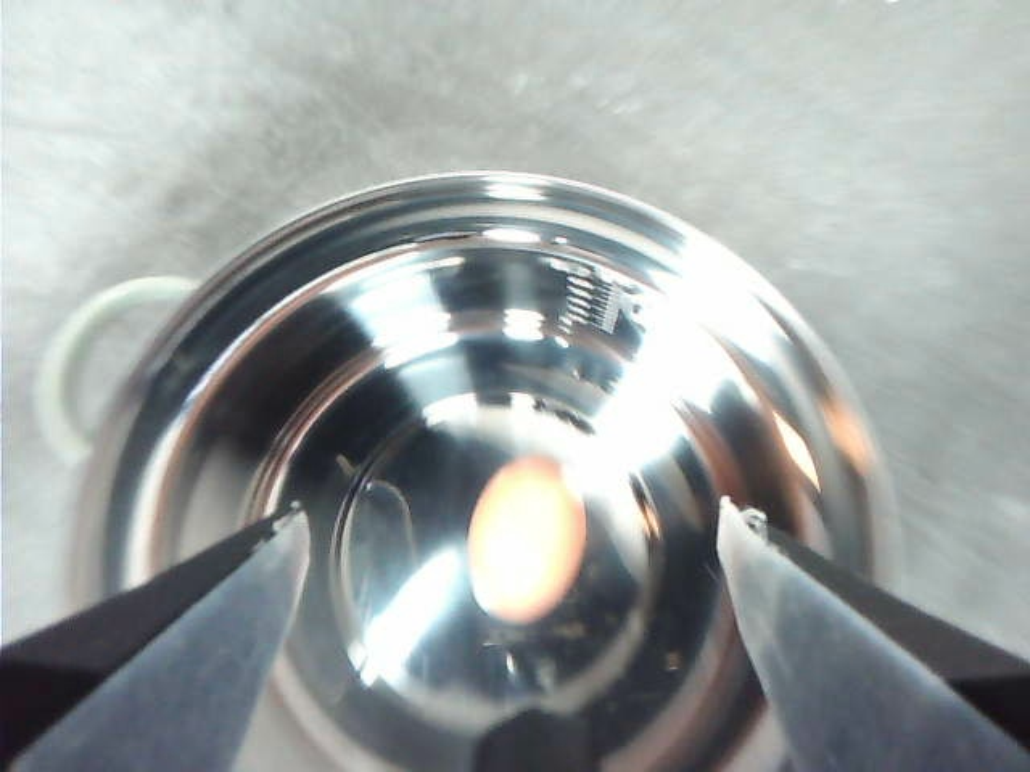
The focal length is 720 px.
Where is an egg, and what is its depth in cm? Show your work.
Location: (527, 539)
Opposite edges: (527, 457), (527, 623)
Apparent size = 623 − 457 = 166 px
Real size ≈ 6.6 cm
Depth = focal length × real size ÷ apparent size = 720 × 6.6 ÷ 166 = 28.6 cm
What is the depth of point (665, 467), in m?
0.284
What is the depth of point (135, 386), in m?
0.223
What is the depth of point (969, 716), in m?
0.074
